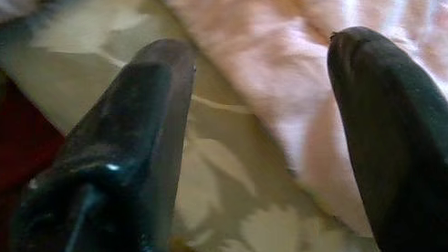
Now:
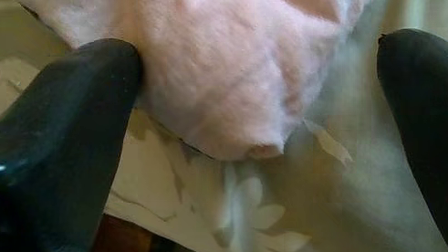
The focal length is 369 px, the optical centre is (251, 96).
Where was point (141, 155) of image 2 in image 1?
[281, 220]
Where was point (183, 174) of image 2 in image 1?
[310, 239]
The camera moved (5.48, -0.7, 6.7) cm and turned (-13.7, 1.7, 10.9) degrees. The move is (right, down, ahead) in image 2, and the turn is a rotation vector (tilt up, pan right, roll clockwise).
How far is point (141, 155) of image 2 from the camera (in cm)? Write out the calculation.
Match in image 1: (281, 220)
Lens distortion: small
Corrected for the turn = (281, 220) rotated by (13.7, -1.7, -10.9) degrees = (282, 121)
Shift in x = 282 - 141 = 141 px
Pixels from centre = 282 - 251 = 31 px
Depth = (focal length · move right - pixels from centre · move ahead) / shift = (369 · 5.48 - 31 · 6.7) / 141 = (2022.12 - 207.7) / 141 = 1814.42 / 141 = 12.9 cm
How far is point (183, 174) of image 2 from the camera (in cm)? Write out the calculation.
Match in image 1: (310, 239)
Lens distortion: small
Corrected for the turn = (310, 239) rotated by (13.7, -1.7, -10.9) degrees = (312, 133)
Shift in x = 312 - 183 = 129 px
Pixels from centre = 312 - 251 = 61 px
Depth = (focal length · move right - pixels from centre · move ahead) / shift = (369 · 5.48 - 61 · 6.7) / 129 = (2022.12 - 408.7) / 129 = 1613.42 / 129 = 12.5 cm
